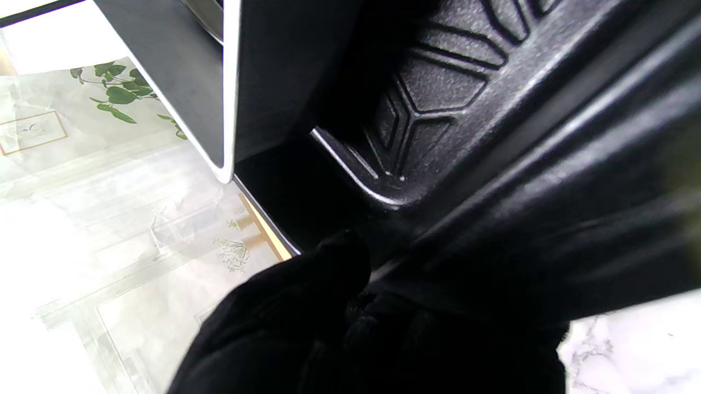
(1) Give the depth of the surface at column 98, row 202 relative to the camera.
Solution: Roughly 0.679 meters
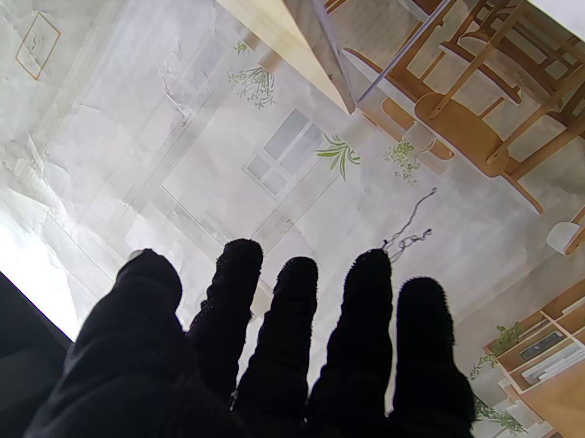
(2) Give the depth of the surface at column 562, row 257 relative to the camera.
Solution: Roughly 0.591 meters
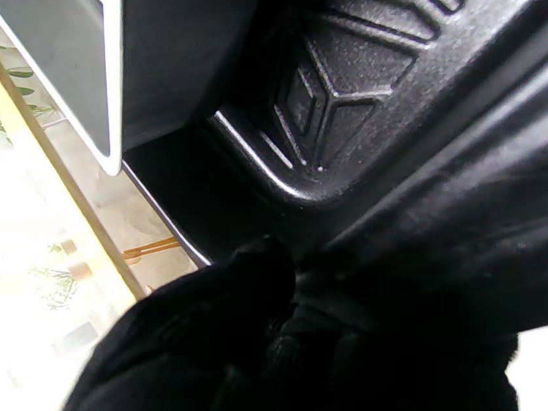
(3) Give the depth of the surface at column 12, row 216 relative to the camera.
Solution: Roughly 0.673 meters
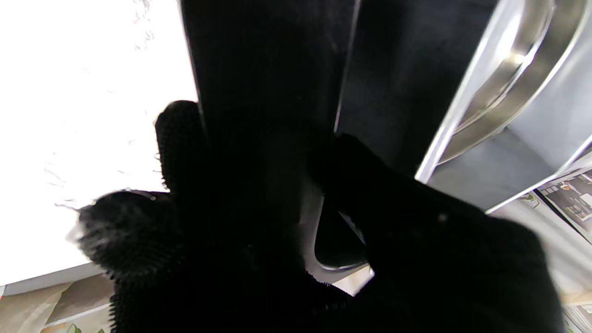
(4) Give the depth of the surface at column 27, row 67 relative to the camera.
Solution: Roughly 0.213 meters
